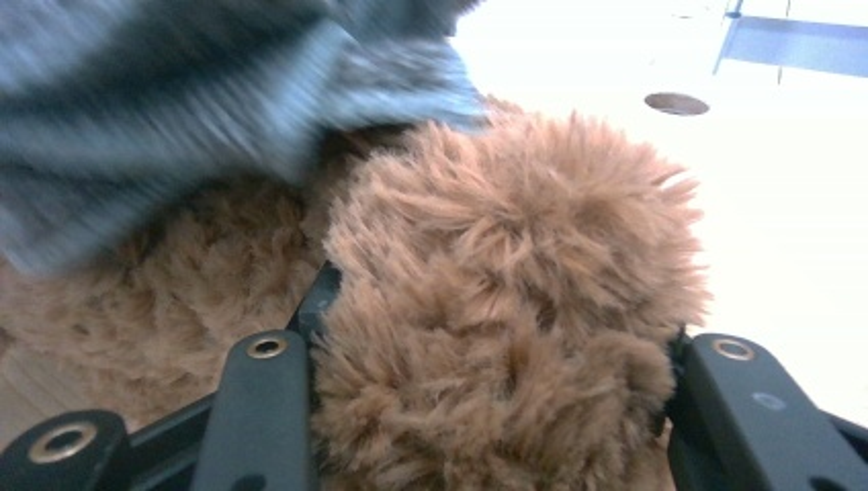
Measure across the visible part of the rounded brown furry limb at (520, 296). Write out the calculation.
Real size ≈ 6.1 cm
Edge pixels: (340, 296), (705, 296)
Size in the image = 705 - 340 = 365 px
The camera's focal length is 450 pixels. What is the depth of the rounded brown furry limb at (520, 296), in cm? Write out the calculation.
Depth = focal length · real size / size in the image = 450 · 6.1 / 365 = 7.5 cm
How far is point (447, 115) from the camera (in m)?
0.086
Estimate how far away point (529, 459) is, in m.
0.064
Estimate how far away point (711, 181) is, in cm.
27.4
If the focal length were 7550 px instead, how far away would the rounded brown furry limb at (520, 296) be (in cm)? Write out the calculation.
Depth = focal length · real size / size in the image = 7550 · 6.1 / 365 = 126.2 cm
